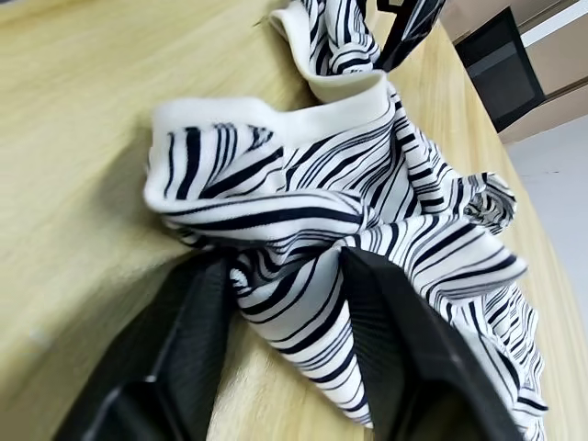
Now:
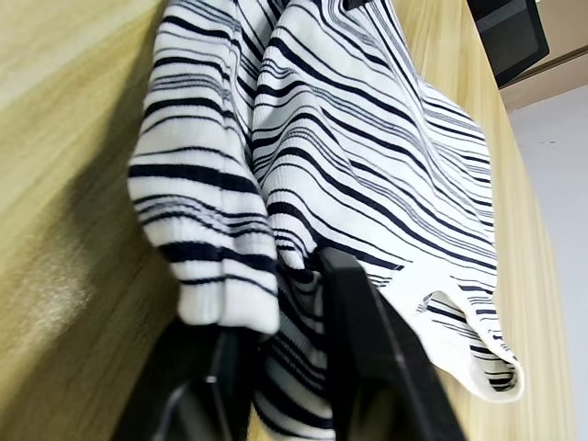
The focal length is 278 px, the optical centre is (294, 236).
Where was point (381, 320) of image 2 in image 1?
on the gripper
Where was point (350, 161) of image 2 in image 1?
hidden
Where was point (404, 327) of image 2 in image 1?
on the gripper
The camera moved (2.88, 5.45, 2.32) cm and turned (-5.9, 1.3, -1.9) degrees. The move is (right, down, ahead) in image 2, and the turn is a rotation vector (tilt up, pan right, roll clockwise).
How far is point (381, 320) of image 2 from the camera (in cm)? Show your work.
Same point in image 1: it moves with the camera, so can't triangulate
Depth ≈ 6.1 cm
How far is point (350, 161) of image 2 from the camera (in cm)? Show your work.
Same point in image 1: hidden, so can't triangulate
Depth ≈ 12.1 cm
